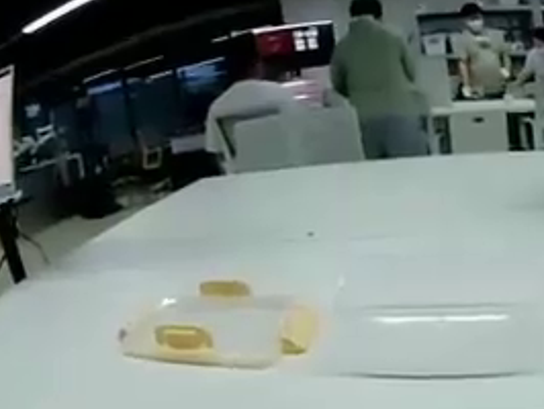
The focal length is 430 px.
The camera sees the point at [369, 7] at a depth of 265.4 centimeters.
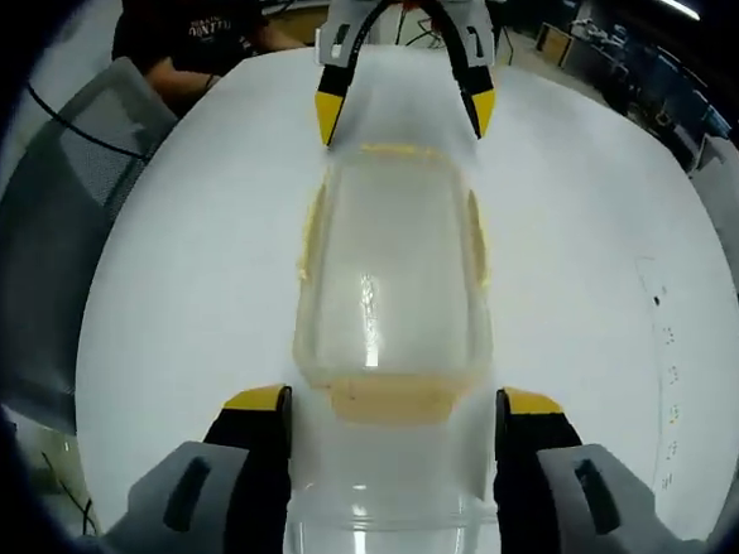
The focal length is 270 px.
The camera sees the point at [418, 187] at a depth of 19.7 centimeters.
